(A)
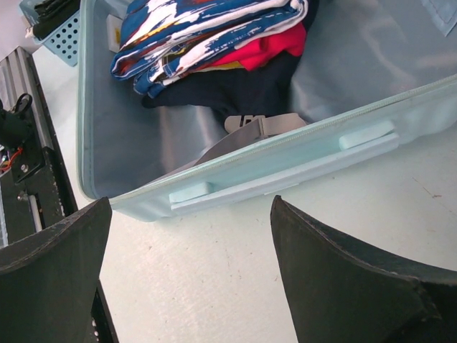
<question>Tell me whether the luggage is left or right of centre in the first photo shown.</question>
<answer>right</answer>
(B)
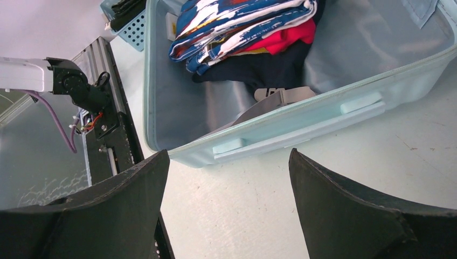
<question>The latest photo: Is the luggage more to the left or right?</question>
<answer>right</answer>
